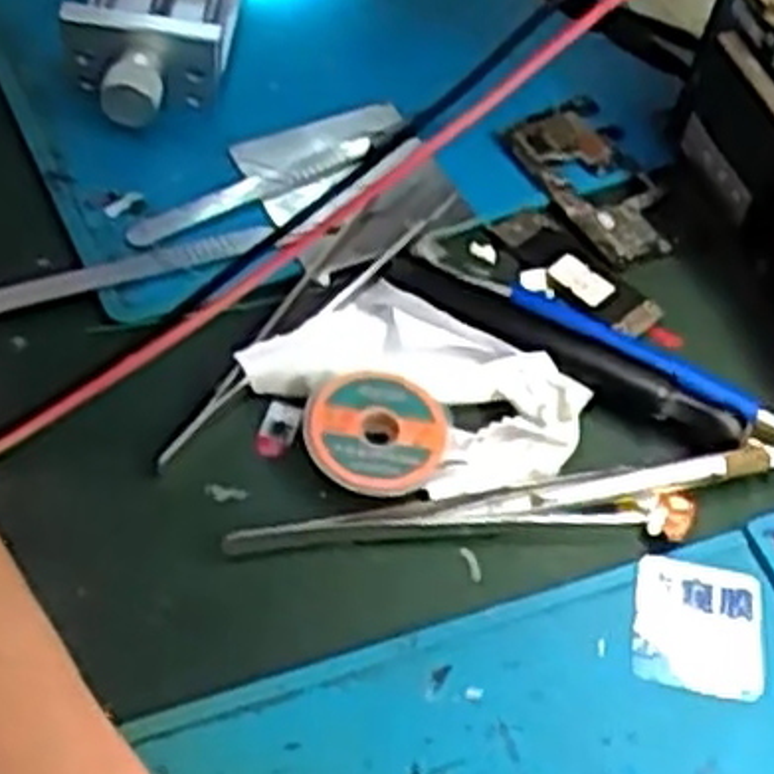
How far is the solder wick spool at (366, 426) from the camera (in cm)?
40.0
